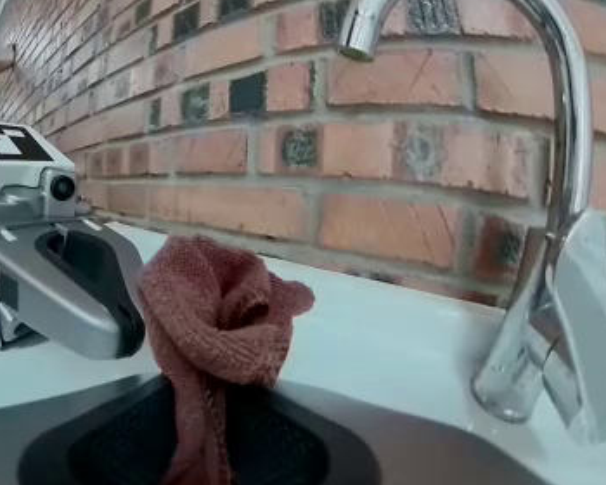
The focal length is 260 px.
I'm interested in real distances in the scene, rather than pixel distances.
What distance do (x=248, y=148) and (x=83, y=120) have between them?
40.1 cm

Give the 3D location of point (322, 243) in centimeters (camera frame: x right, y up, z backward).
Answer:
(1.9, -0.1, -25.1)

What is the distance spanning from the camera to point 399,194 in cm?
22.2

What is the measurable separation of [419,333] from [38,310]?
245mm

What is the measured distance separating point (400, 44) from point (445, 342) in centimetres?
23.7

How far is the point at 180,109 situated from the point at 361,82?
21.3 cm

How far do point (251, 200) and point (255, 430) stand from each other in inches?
8.79

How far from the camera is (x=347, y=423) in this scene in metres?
0.07

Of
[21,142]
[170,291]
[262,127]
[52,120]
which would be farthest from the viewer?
[52,120]

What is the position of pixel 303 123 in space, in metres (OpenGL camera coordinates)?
(0.005, 0.110, -0.239)

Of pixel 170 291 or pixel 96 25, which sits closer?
pixel 170 291

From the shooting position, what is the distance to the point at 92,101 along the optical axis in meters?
0.35

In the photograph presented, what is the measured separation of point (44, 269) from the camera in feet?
0.26

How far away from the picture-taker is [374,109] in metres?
0.22

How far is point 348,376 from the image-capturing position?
0.17 meters

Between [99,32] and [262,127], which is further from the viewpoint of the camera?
[99,32]

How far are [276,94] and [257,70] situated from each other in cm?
3.8

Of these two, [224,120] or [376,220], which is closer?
[376,220]

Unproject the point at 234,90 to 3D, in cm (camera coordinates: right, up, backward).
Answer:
(-6.5, 16.5, -25.5)

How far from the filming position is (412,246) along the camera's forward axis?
0.22m

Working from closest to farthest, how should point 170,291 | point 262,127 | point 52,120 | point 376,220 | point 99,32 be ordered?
point 170,291 → point 376,220 → point 262,127 → point 99,32 → point 52,120

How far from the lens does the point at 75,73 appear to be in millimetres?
360

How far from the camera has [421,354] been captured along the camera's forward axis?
0.20 meters
